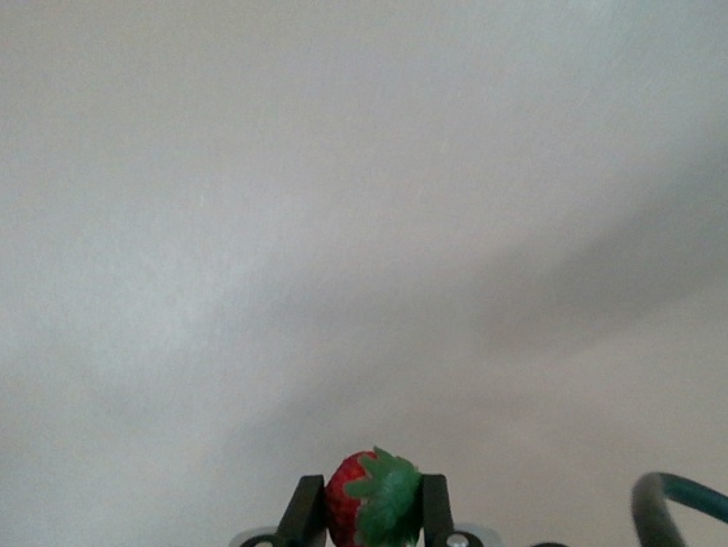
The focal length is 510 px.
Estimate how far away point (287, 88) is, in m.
0.227
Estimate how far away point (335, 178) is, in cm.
23.7
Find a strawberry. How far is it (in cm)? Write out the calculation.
Location: (372, 512)
Opposite edges: (326, 506), (416, 506)
Size in pixels = 416 - 326 = 90 px
True size ≈ 2.5 cm
Depth = focal length * true size / size in pixels = 510 * 2.5 / 90 = 14.2 cm
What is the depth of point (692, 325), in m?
0.241
